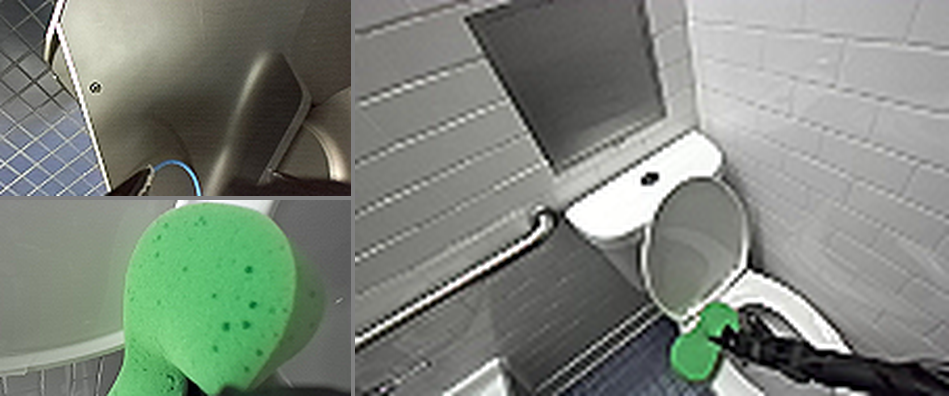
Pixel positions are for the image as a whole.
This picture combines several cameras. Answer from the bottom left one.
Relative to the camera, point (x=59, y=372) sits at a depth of 50.5cm.
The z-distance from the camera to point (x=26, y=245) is 14.9cm.
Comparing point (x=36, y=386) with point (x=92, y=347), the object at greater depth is point (x=36, y=386).
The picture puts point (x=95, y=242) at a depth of 16.4cm.
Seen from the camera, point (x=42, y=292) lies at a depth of 16.7cm.
